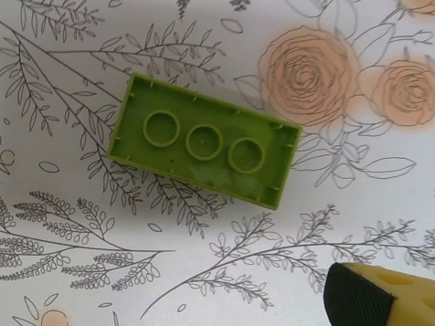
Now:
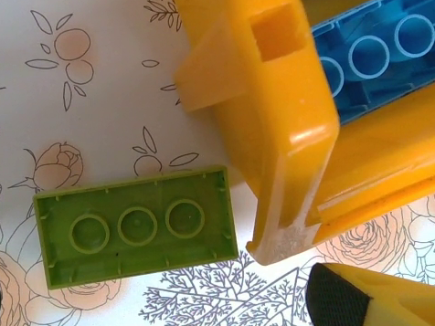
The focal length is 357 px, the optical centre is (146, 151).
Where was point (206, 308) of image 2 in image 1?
out of view
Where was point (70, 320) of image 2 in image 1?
[380, 128]
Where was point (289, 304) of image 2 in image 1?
out of view
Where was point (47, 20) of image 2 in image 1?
out of view
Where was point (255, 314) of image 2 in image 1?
out of view
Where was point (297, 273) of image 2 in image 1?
out of view
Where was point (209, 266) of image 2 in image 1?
out of view
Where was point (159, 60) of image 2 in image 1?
out of view
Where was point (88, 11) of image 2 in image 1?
out of view
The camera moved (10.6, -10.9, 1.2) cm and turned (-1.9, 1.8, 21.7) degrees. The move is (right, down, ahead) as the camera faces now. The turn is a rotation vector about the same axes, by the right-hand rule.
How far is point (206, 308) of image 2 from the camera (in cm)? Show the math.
Match in image 1: out of view, so can't triangulate
Depth ≈ 13.3 cm
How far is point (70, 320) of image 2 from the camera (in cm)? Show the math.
Match in image 1: (380, 128)
Lens distortion: small
With the camera's turn undone = (380, 128) rotated by (1.9, -1.8, -21.7) degrees = (339, 35)
Shift in y = 35 - 320 = -285 px
Pixels from centre = 35 - 151 = -116 px
Depth = (focal length · move down - pixels from centre · move ahead) / shift = (357 · (-10.9) - (-116) · 1.2) / (-285) = (-3891.3 - (-139.2)) / (-285) = -3752.1 / (-285) = 13.2 cm
